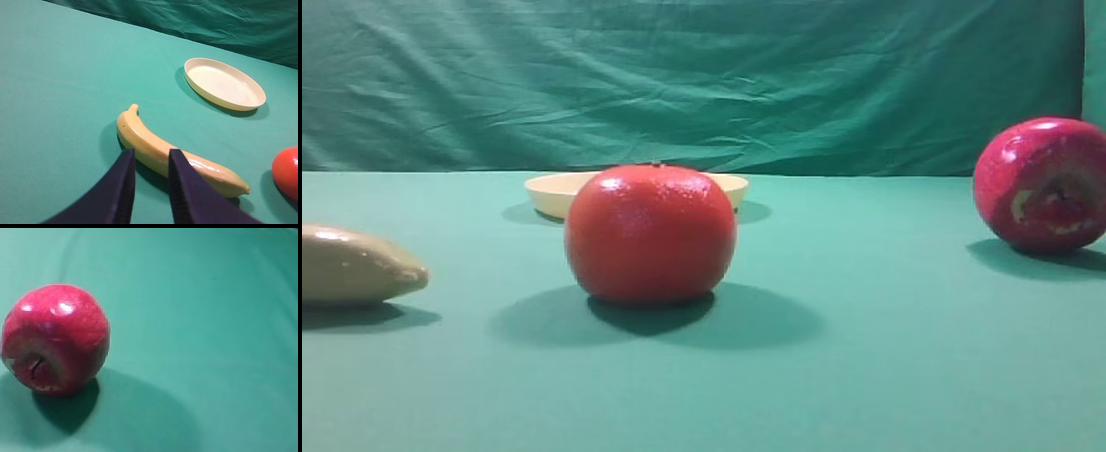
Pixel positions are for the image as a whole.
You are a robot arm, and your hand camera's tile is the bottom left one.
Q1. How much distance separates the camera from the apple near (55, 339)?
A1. 0.299 meters

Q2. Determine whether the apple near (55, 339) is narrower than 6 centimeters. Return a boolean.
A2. False

